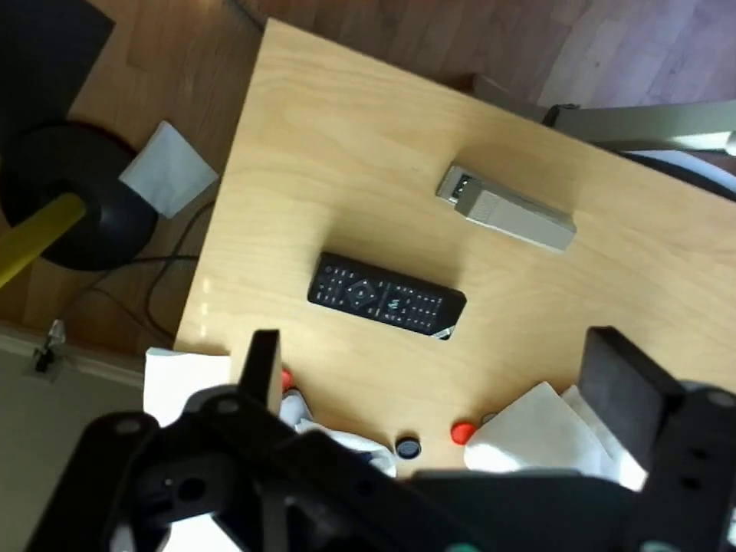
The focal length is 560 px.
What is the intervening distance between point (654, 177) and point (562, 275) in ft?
0.42

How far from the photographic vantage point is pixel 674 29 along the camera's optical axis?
1.27 meters

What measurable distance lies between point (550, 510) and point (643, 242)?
58.3 centimetres

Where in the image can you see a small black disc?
(409, 446)

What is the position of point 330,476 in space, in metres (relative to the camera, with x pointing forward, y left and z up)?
(0.087, 0.006, -0.031)

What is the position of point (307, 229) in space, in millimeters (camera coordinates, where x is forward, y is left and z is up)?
(565, 62, 47)

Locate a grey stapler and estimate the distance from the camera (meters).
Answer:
(513, 211), 0.523 meters

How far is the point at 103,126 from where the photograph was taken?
3.894 feet

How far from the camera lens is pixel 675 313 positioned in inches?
25.57

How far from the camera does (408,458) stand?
2.267ft

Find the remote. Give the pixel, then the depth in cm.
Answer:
[387,296], 57.3 cm

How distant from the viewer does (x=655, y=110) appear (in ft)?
2.02

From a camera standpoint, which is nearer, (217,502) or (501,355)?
(217,502)

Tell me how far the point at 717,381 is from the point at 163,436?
0.74 m

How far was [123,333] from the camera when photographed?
54.76 inches

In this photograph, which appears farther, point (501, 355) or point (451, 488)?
point (501, 355)

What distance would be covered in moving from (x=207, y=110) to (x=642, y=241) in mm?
921

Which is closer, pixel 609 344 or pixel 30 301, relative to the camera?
pixel 609 344

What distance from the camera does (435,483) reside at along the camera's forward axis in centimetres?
9.4

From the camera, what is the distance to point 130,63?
1142 mm
